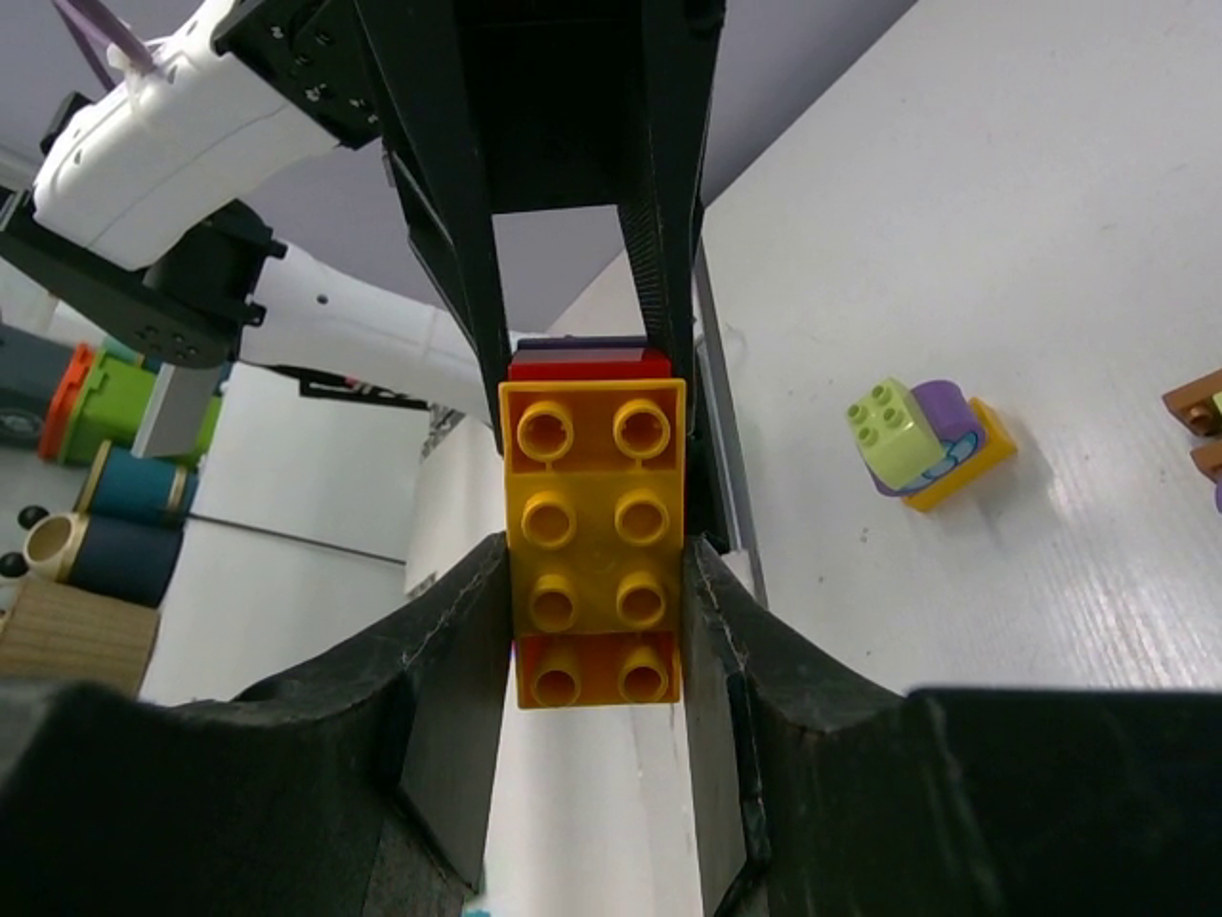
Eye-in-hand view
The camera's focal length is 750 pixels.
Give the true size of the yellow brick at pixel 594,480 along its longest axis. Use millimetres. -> About 46 mm
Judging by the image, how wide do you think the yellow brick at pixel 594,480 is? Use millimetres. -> About 31 mm
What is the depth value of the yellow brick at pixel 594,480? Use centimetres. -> About 13.1 cm
